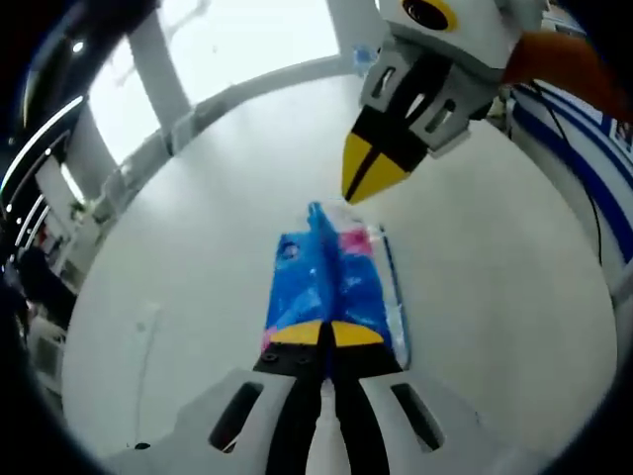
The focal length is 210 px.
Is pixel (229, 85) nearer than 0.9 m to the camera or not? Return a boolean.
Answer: false
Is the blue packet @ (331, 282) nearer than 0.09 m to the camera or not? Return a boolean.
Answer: false
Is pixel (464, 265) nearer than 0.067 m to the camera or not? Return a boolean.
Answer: false
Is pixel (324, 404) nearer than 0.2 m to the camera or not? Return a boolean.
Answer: true
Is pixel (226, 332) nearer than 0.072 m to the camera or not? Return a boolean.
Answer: false
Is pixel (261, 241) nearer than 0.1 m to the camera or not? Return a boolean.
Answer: false
